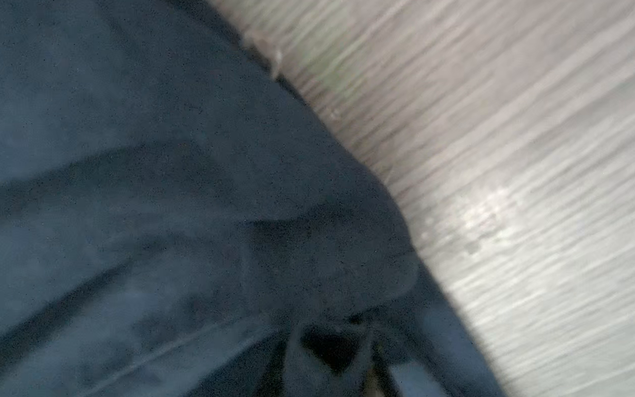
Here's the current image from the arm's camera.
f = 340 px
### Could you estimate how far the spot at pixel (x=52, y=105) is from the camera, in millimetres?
Somewhere near 76 mm.

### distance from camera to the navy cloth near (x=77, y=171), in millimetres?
Around 83 mm.

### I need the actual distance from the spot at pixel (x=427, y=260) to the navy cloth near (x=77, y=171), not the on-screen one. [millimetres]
roughly 92 mm

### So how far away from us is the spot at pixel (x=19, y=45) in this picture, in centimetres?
Approximately 7.2 cm.

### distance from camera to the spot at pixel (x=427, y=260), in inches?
I'd estimate 3.8 in.

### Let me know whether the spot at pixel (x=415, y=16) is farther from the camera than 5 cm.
Yes.

